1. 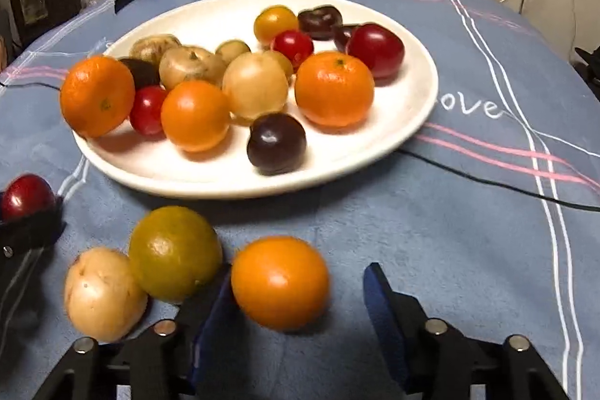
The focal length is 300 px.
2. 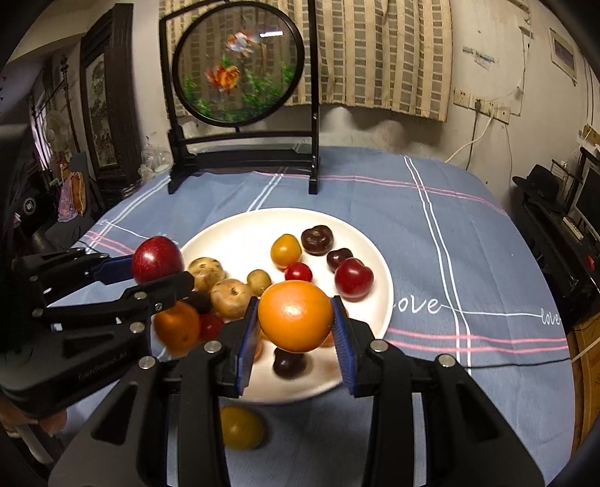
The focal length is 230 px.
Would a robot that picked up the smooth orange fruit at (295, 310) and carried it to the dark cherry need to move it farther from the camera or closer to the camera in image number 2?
farther

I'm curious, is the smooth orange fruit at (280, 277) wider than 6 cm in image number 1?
no

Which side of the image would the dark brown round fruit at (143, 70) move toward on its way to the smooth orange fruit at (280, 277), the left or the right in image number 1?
right

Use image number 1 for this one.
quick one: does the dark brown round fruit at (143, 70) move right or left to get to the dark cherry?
right

